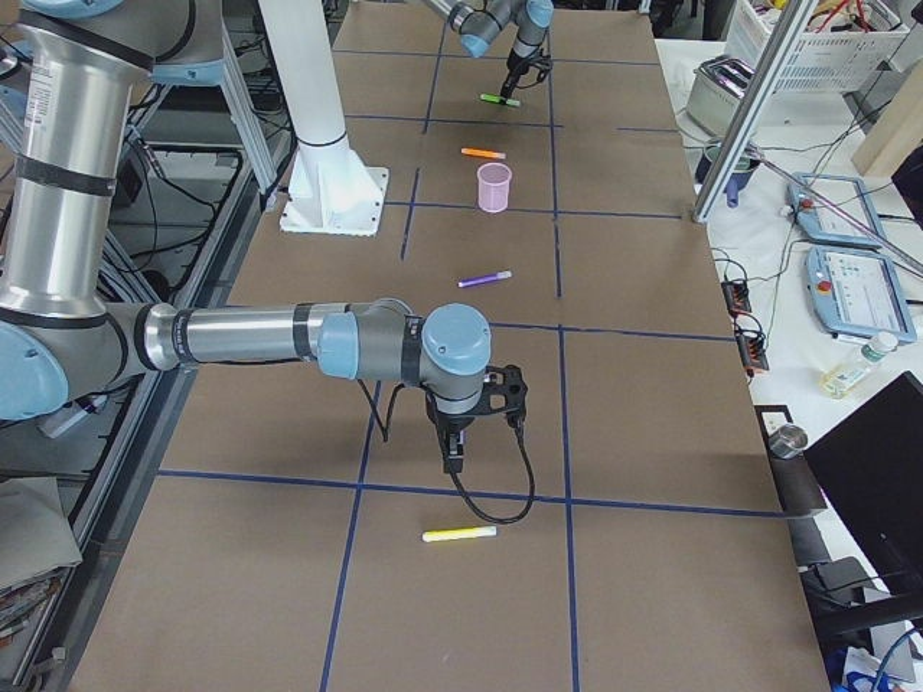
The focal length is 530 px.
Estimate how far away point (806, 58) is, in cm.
187.1
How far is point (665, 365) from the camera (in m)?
1.184
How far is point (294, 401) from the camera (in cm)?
113.0
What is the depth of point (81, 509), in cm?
172.7
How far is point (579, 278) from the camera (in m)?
1.330
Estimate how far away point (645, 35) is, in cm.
205.4
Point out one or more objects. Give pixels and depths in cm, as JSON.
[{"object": "silver toaster", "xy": [718, 84], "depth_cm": 177.0}, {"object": "small metal cup", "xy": [788, 441], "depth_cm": 108.8}, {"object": "white plastic crate", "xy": [842, 45], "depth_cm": 184.4}, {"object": "aluminium frame post", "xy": [762, 95], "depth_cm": 113.0}, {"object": "black monitor", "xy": [868, 467], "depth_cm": 85.7}, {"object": "blue teach pendant tablet", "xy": [819, 203], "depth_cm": 155.4}]
